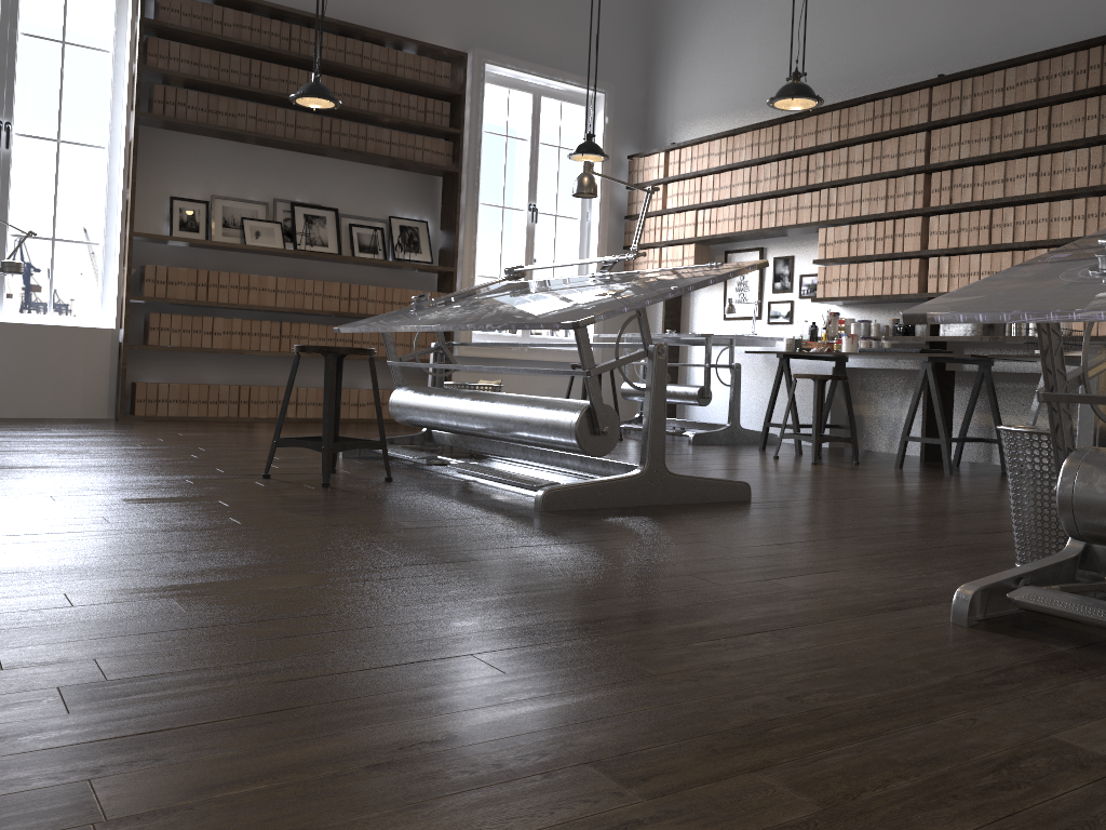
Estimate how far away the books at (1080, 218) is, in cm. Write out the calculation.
Opposite edges: (1080, 198), (1077, 237)
Actual size ≈ 21.9 cm
Apparent size = sqrt((1080 - 1077)^2 + (237 - 198)^2) = 39 px
Focal length ≈ 960 px
Distance = focal length * actual size / apparent size = 960 * 21.9 / 39 = 539.1 cm
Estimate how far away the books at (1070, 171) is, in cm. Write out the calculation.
Opposite edges: (1069, 150), (1068, 189)
Actual size ≈ 22.0 cm
Apparent size = sqrt((1069 - 1068)^2 + (189 - 150)^2) = 39 px
Distance = focal length * actual size / apparent size = 960 * 22.0 / 39 = 541.5 cm
